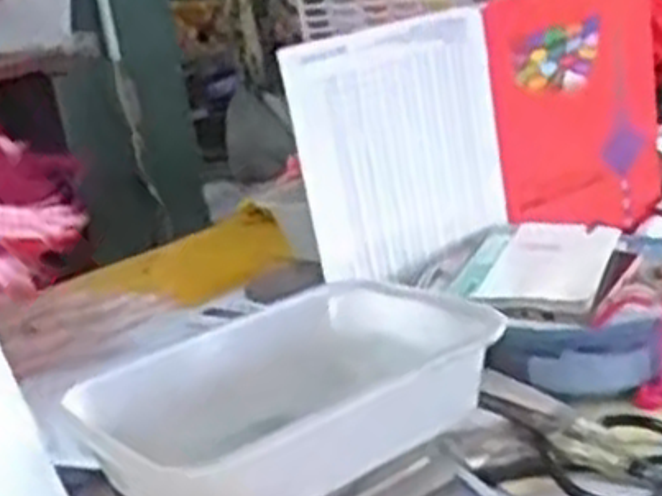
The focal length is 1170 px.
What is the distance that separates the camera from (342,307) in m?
0.898

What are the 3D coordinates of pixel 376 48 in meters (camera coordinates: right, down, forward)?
(0.038, -0.163, 0.961)

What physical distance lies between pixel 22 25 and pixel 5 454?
1.531m

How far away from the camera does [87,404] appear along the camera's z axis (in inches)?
31.04

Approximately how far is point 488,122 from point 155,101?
1513mm

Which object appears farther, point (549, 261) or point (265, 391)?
point (549, 261)

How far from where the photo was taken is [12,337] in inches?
50.64

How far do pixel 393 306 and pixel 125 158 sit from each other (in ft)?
5.481

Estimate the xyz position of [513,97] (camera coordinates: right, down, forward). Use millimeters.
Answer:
(170, -140, 1085)

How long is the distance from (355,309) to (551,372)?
17.2 cm

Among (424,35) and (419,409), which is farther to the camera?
(424,35)

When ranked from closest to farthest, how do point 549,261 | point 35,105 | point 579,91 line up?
point 549,261 → point 579,91 → point 35,105

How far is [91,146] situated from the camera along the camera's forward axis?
2.352 metres

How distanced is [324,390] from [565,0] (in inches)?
16.57

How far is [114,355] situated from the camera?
1183 mm

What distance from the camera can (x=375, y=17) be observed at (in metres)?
1.269

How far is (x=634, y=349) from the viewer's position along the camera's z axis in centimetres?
89.3

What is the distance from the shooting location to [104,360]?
1182 mm

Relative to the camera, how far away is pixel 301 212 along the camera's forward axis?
3.426ft

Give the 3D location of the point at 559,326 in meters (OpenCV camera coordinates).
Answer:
(0.177, 0.060, 0.895)

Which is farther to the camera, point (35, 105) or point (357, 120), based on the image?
point (35, 105)

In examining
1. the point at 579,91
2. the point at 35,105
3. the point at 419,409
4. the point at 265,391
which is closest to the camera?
the point at 419,409

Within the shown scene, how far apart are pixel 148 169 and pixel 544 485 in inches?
71.53
